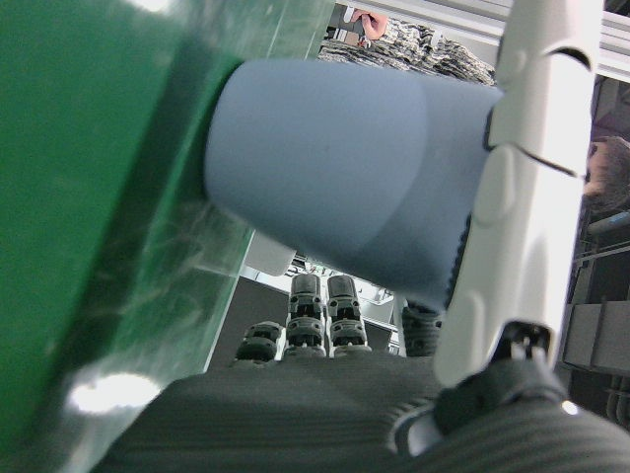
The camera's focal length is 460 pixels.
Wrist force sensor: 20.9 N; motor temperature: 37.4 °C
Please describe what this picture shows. The picture shows a close view of a smooth light-blue cup beside a glossy green surface, with a jointed white robotic finger on the right and dark mechanical parts below.
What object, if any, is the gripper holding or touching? A light-blue cup
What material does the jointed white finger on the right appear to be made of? Hard plastic, apparently
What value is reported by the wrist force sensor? The wrist force sensor reports 20.9 N.
The spot at pixel <466, 342> — depth? Answer in meters. Format: JSON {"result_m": 0.080}
